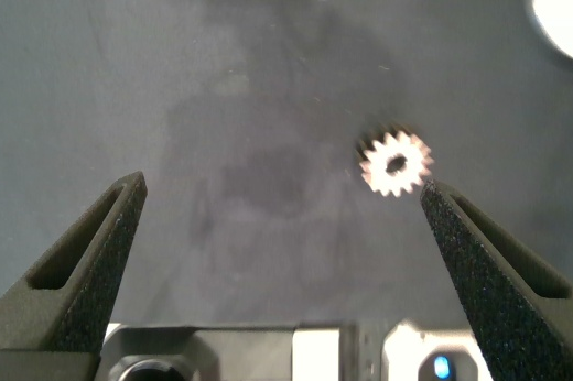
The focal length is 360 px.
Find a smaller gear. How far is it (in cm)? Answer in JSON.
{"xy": [395, 166], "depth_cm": 22.9}
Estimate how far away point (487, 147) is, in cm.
23.9
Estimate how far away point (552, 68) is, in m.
0.212
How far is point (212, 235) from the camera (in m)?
0.283
